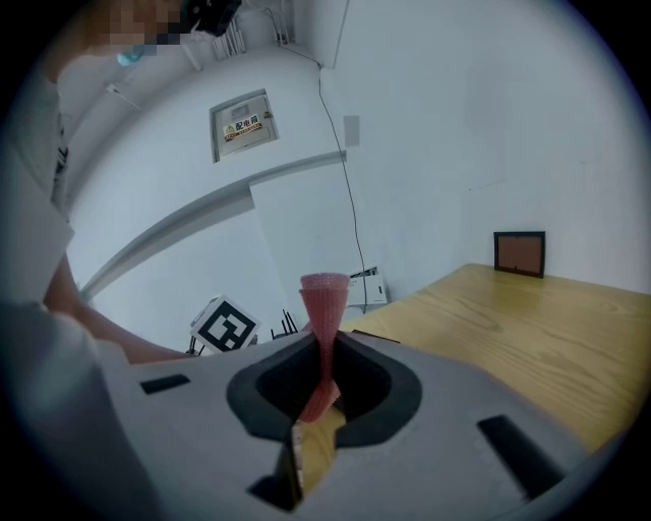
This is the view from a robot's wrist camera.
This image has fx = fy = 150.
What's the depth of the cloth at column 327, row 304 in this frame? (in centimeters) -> Close to 10.0 cm.
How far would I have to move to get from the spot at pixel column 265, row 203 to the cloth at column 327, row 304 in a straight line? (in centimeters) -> About 96.4 cm apart.
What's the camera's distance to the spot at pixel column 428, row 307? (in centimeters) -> It's 31.5 cm away.
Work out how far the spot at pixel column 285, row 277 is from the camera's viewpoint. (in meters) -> 0.959 m or so.
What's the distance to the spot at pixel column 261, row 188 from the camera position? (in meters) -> It's roughly 0.889 m from the lens.
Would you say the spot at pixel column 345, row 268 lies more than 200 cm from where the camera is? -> no
